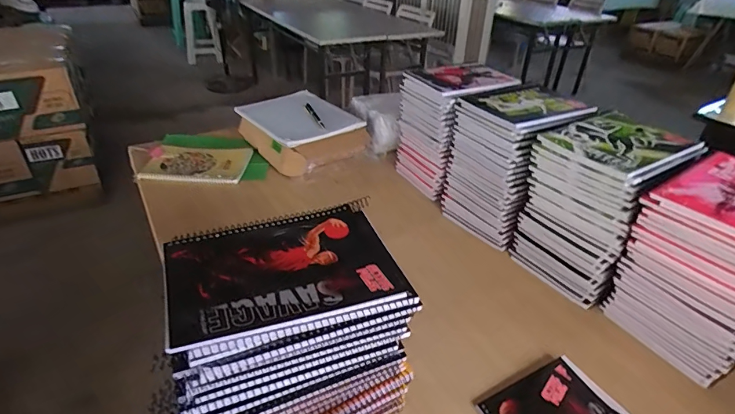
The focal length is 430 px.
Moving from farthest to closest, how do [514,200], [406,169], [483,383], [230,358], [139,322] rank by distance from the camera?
[139,322], [406,169], [514,200], [483,383], [230,358]

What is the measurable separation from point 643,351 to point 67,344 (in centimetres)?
201.8

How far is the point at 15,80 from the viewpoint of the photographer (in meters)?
2.249

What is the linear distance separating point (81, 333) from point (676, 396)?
2.032 metres

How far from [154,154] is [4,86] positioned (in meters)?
1.867

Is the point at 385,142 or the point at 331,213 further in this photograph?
the point at 385,142

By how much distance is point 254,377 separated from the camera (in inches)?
14.11

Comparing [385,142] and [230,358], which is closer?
[230,358]

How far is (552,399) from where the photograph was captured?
20.63 inches

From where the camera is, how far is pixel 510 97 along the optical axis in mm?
816

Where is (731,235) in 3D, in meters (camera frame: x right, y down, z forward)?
(0.413, 0.032, 0.484)

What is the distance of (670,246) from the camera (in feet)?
1.800

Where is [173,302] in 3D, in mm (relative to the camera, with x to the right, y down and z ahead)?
(-158, 78, 347)

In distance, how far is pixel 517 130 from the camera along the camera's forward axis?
2.326 feet

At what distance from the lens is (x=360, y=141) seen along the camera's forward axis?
3.539 feet

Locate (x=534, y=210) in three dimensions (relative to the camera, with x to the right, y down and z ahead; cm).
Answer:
(28.2, 0.5, 72.3)

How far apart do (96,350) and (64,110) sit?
1388 millimetres

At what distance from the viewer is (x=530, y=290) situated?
724 millimetres

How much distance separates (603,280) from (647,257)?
8.8 cm

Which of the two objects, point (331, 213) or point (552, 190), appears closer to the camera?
point (331, 213)

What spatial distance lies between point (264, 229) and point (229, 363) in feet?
0.510

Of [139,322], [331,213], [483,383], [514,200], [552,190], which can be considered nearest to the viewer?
[331,213]

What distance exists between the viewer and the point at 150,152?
107.1 cm
